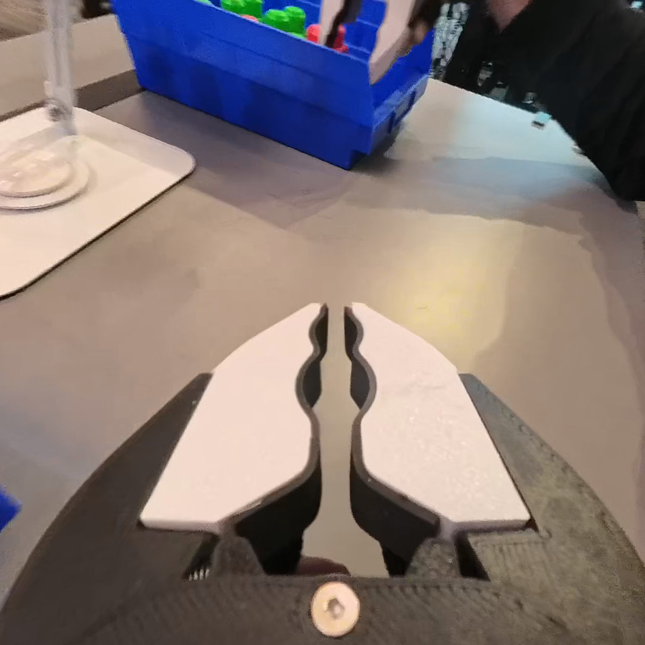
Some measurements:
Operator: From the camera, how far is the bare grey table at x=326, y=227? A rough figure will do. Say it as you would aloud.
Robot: Thirty-five centimetres
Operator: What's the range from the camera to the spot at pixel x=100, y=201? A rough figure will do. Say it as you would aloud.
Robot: Thirty-two centimetres
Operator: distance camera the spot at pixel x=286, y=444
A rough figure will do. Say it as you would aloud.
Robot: Eight centimetres
